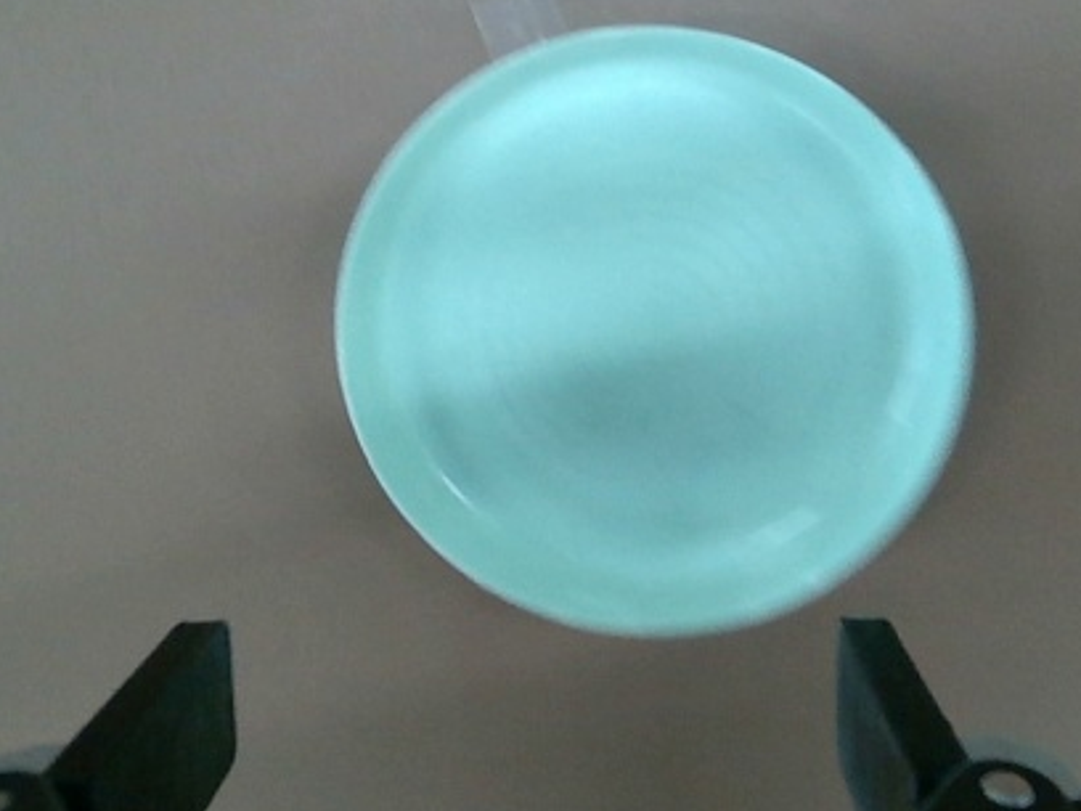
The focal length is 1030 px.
[INFO] width (the green plate): 0.191 m.
